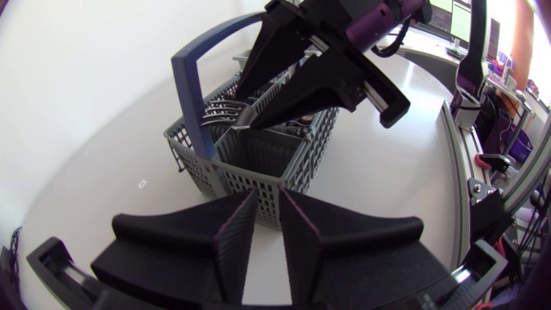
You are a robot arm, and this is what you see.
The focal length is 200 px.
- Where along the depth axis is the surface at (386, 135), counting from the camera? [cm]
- 32.8 cm
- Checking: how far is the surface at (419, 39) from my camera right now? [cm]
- 107.8 cm
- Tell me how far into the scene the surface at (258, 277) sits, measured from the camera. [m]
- 0.182 m
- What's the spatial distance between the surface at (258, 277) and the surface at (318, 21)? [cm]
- 25.2 cm
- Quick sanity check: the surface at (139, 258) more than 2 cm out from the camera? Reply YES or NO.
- YES
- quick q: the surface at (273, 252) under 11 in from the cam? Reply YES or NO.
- YES
